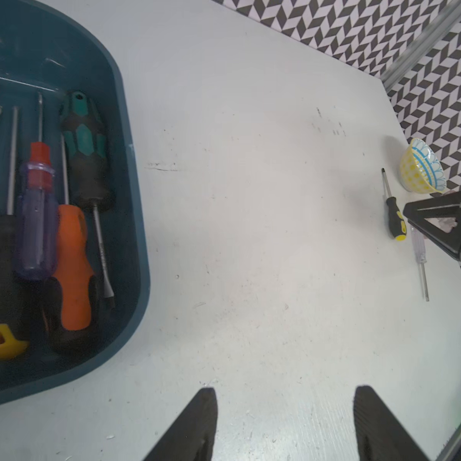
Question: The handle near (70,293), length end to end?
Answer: Approx. 10cm

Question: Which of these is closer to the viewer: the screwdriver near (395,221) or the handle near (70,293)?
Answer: The handle

